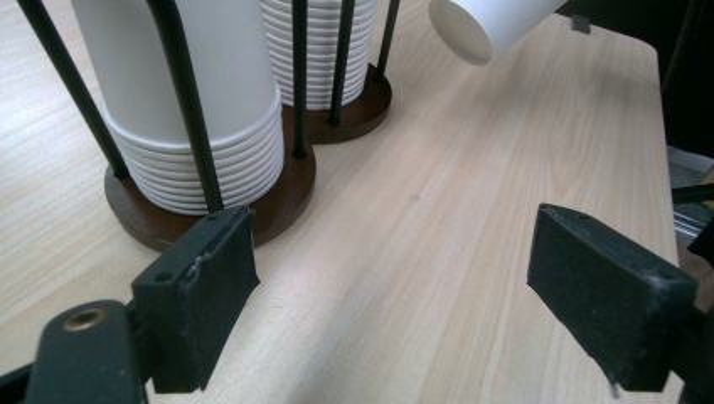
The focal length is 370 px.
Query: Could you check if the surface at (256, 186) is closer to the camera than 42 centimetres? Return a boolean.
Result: true
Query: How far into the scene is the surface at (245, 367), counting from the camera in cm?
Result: 14.4 centimetres
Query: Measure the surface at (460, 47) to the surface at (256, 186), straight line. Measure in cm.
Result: 16.2 centimetres
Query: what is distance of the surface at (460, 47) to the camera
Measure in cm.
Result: 24.0 centimetres
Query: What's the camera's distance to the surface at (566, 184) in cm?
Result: 24.5 centimetres
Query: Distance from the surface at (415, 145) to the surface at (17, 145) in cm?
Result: 23.4 centimetres
